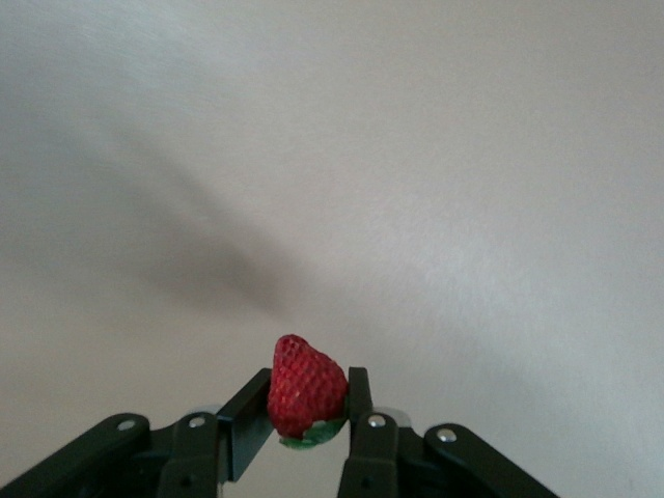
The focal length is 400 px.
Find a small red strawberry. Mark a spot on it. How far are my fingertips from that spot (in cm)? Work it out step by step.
Where the fingertips would meet: at (310, 405), depth ≈ 16.4 cm
Small red strawberry: at (307, 384), depth ≈ 13.6 cm
Ahead = object depth - fingertip depth = 13.6 - 16.4 = -2.8 cm
Right of the fingertips ≈ 0.1 cm
Down from the fingertips ≈ -1.8 cm
Straight-line distance = √(ahead² + right² + down²) = √((-2.8)² + 0.1² + (-1.8)²) = 3.3 cm
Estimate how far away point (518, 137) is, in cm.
22.6
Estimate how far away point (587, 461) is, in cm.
27.5
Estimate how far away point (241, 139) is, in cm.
20.9
